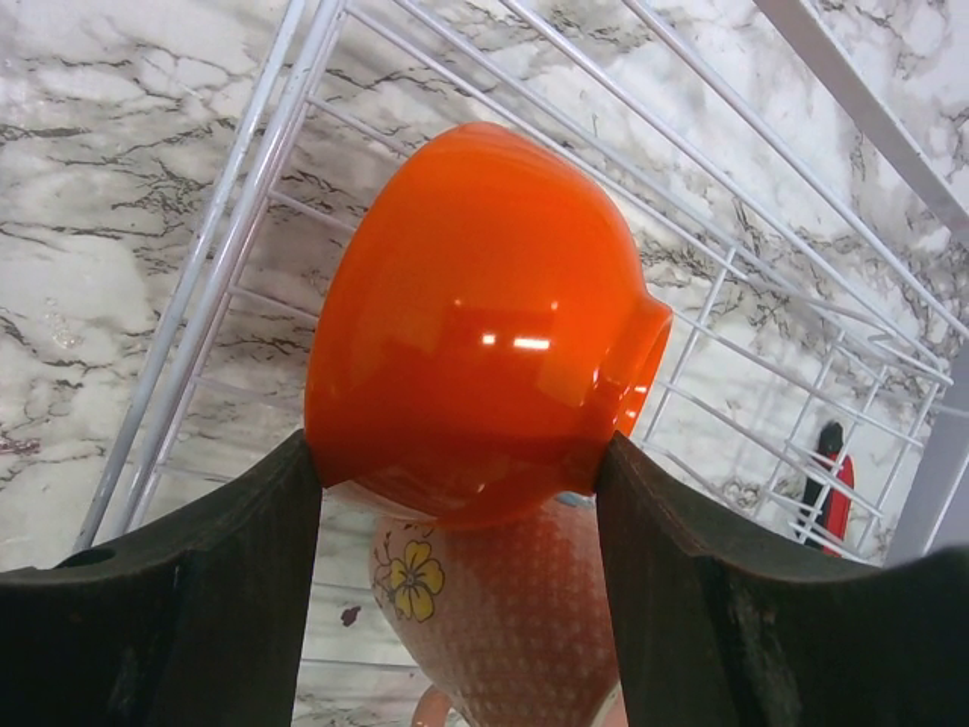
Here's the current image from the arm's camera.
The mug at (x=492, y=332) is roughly 0.075 m across.
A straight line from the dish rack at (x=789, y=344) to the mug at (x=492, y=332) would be 0.296 m long.
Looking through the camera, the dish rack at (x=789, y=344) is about 0.353 m away.
